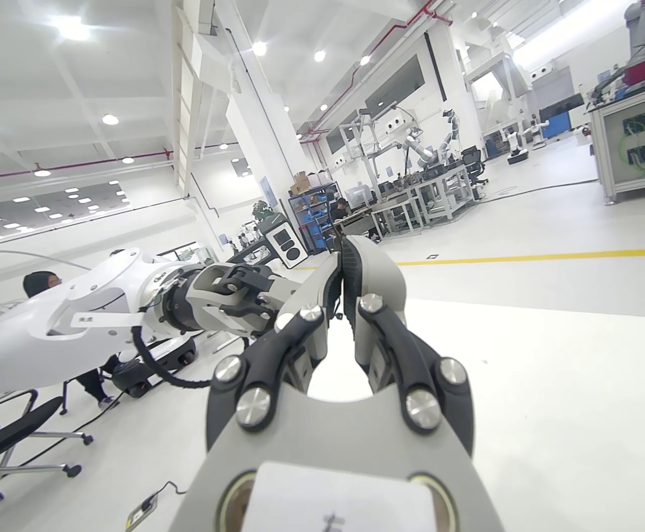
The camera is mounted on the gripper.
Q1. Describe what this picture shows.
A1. A gray two-fingered gripper points into a bright, white industrial workshop with a white robot arm beside it and workbenches, equipment and people in the background.

Q2. Please determine whether the table at x=528, y=352 is closer to the camera than the point at x=313, y=22.
A2. yes

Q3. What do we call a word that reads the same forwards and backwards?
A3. It is called a palindrome.

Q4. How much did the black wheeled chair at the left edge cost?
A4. Can't tell from the photo

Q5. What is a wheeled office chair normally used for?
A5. Sitting at a desk

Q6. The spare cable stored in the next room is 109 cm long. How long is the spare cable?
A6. 109 cm

Q7. Is it more than 10 m from the camera to the point at x=596, y=65?
A7. no

Q8. The point at x=93, y=89 vs the point at x=372, y=91, which is nearer the lens?
A8. the point at x=93, y=89

